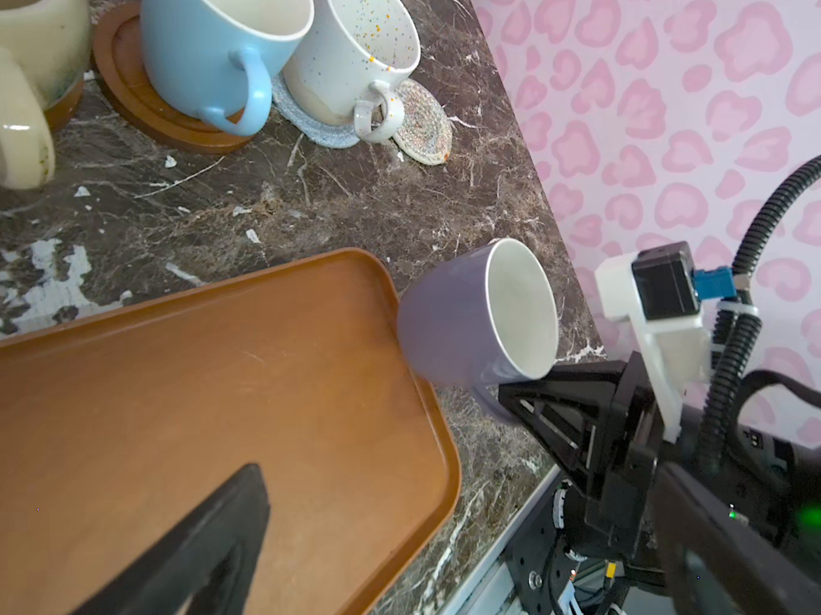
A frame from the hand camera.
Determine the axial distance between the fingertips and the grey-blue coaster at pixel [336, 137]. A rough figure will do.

approximately 32 cm

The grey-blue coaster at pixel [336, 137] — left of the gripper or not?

yes

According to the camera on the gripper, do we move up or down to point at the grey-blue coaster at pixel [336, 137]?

up

